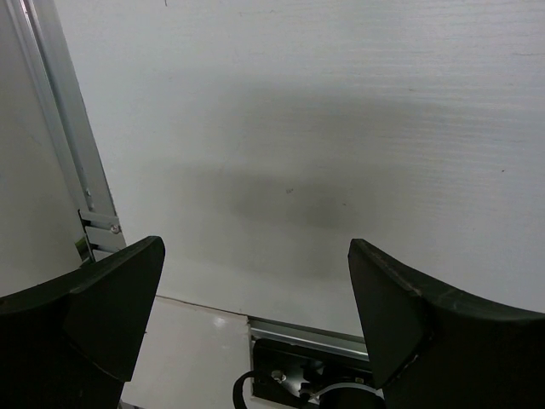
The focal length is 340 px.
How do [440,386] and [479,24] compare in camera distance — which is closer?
[440,386]

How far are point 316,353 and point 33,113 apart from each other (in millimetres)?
333

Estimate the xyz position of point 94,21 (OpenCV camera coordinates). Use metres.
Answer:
(-0.109, -0.119, 0.211)

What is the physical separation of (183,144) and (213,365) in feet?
0.798

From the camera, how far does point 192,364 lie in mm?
365

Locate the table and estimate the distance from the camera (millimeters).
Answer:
(341, 128), 202 millimeters

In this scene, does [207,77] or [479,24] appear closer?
[479,24]

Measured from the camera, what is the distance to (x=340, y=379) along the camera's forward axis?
293mm

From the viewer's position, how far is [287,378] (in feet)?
1.080

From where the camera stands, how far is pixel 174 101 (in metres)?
0.224

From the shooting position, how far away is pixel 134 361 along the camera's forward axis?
121 mm

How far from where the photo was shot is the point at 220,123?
0.222 meters

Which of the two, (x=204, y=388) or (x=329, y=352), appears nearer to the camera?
(x=329, y=352)

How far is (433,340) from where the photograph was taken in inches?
2.82

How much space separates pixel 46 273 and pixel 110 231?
0.091 metres

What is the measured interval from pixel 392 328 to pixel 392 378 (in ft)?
0.049

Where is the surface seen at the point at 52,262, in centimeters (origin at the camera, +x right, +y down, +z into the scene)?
(-22.7, 5.9, 35.2)

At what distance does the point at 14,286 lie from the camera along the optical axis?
31.9 cm
